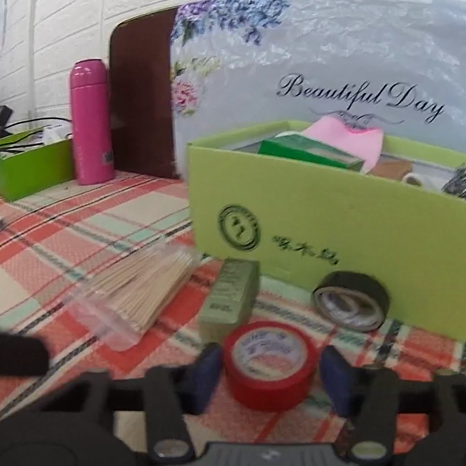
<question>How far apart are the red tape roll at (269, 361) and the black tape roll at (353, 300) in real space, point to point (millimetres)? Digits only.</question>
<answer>66</answer>
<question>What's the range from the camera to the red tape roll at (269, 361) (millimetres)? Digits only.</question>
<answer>162</answer>
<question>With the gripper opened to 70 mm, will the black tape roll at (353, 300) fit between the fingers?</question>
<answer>yes</answer>
